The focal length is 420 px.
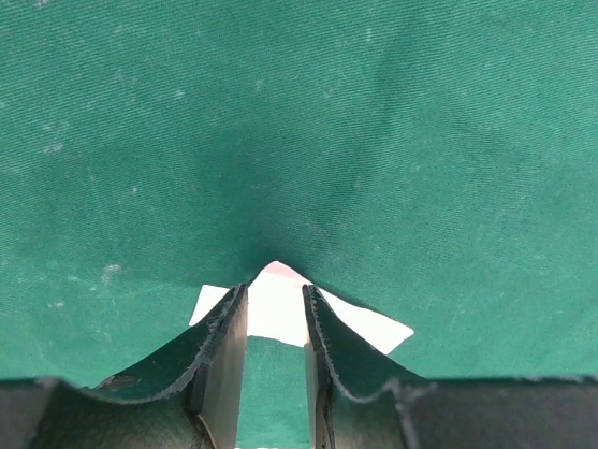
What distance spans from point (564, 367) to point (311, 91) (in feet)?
0.600

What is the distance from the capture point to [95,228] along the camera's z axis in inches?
5.27

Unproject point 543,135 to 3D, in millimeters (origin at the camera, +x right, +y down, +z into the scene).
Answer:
(74, -27, 125)

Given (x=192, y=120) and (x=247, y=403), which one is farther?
(x=247, y=403)

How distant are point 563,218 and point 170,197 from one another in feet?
0.435

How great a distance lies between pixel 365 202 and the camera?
13.5cm

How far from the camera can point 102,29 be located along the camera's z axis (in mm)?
100

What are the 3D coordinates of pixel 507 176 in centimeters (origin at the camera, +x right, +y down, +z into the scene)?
(6.6, -1.5, 13.3)

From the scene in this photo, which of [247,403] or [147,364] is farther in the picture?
[247,403]

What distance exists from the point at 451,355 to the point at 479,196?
3.33 inches

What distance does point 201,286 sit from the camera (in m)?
0.152

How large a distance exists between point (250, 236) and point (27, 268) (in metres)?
0.077

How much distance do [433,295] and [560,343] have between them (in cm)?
7.5

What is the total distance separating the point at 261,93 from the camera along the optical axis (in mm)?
112

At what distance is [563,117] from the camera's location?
4.79 inches

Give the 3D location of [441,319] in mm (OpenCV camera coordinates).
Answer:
(59, 39, 172)

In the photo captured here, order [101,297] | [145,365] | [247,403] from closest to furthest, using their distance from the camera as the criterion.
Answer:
[145,365] → [101,297] → [247,403]

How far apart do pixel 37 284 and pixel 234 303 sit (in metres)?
0.077

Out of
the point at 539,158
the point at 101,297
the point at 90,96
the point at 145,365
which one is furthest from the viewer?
the point at 101,297

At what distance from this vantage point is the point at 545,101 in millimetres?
119

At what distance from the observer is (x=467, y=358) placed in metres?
0.189

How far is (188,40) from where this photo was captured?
0.103 meters

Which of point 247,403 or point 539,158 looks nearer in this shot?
point 539,158
